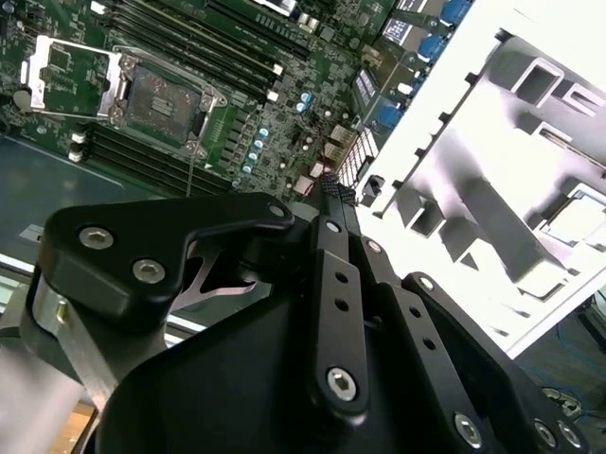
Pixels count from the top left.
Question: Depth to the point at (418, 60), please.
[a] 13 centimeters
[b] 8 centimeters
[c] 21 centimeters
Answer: [c] 21 centimeters

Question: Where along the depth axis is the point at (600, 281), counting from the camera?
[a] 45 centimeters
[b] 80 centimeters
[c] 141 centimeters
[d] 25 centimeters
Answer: [a] 45 centimeters

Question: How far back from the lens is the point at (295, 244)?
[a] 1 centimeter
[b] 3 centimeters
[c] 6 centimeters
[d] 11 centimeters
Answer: [d] 11 centimeters

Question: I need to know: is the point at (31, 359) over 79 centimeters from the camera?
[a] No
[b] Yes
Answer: [a] No

